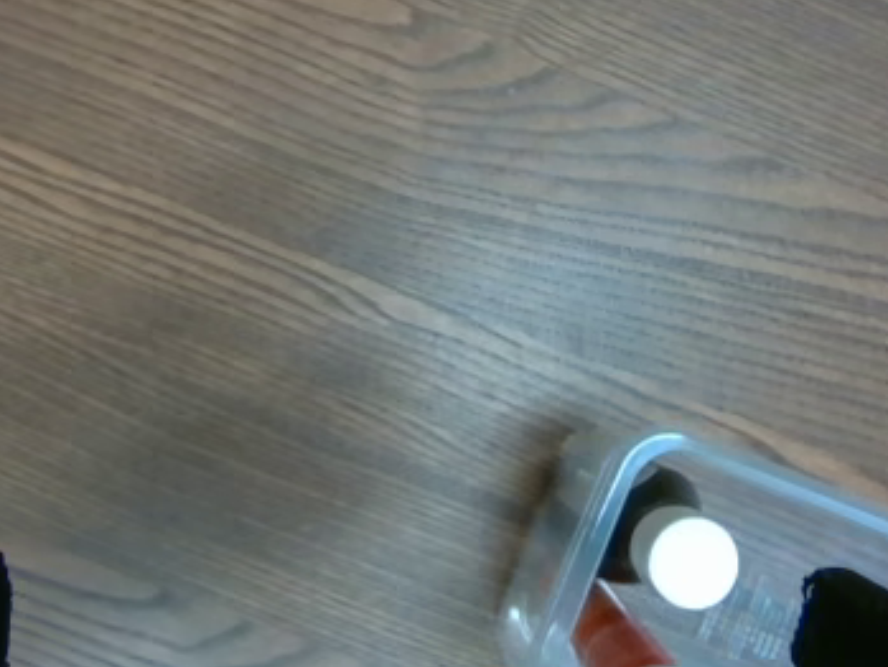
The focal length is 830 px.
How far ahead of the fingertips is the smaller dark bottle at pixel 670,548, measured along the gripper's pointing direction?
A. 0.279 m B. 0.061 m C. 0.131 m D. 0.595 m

C

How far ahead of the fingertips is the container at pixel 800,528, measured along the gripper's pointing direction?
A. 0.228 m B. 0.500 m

A

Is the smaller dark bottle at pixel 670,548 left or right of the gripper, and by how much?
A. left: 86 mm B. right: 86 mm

B

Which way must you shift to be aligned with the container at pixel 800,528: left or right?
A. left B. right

B

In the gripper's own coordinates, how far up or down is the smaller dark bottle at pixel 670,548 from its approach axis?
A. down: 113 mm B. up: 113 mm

A

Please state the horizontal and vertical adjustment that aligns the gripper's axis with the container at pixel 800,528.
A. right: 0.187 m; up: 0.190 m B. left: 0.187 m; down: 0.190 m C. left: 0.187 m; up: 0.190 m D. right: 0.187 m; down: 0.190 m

D

